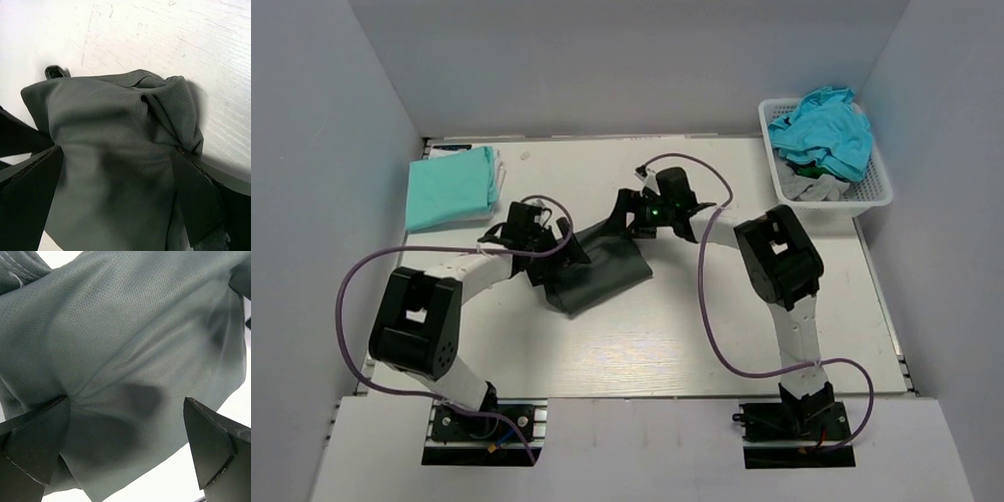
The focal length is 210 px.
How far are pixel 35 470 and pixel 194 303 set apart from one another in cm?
16.2

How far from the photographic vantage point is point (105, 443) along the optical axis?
0.162 m

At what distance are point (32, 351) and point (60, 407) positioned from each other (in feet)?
0.137

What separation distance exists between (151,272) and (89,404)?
0.099 metres

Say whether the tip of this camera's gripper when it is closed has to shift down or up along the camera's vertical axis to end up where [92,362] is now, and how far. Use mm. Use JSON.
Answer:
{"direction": "up", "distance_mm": 27}

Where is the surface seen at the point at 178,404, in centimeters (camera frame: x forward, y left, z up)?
(18.6, -4.9, -2.6)

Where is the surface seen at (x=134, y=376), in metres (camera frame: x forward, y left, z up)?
(0.163, -0.007, 0.000)

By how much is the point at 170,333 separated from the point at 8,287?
0.112 metres

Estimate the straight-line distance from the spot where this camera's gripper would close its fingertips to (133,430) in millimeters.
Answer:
38

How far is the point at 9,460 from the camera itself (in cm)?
8.1

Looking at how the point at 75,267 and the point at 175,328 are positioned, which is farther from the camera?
the point at 175,328

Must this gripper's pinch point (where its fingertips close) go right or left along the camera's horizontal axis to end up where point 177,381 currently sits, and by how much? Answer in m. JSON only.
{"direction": "right", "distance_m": 0.046}

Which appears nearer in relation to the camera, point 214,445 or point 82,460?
point 214,445

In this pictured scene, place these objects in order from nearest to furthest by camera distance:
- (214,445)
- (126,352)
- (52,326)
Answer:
1. (214,445)
2. (52,326)
3. (126,352)

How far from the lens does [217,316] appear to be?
189 millimetres

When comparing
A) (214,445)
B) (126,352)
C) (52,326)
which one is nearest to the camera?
(214,445)

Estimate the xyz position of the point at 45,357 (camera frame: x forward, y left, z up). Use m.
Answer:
(0.117, 0.045, 0.011)

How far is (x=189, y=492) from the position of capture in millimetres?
362

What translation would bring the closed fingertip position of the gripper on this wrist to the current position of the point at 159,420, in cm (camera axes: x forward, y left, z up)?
(3.2, -3.0, -2.1)

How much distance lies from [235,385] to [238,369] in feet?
0.066

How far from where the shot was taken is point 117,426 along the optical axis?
0.167 meters

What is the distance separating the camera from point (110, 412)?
0.162 metres

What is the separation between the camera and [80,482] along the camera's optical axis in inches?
5.94

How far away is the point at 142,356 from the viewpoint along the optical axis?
0.157 metres

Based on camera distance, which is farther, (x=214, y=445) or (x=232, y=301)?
(x=232, y=301)

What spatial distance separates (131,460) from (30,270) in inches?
6.04

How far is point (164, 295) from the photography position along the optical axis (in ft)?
0.442
